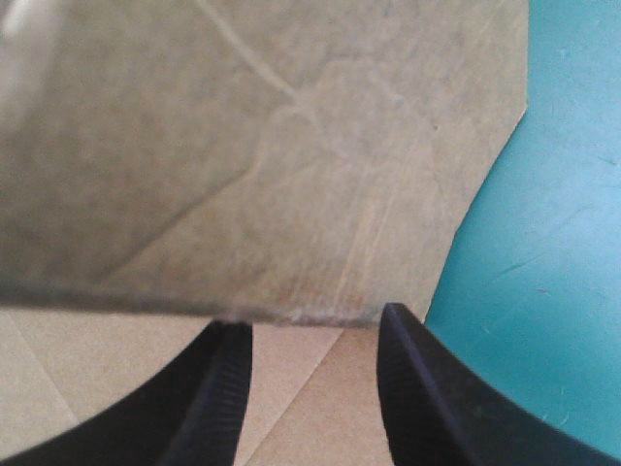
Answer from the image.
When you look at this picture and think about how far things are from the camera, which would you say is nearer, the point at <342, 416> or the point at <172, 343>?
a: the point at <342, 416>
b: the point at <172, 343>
a

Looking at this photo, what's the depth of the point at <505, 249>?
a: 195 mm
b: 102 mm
a

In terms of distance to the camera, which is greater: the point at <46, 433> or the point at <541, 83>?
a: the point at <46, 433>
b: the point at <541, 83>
a

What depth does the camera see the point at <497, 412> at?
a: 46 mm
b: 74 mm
b

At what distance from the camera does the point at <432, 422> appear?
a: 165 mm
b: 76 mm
b

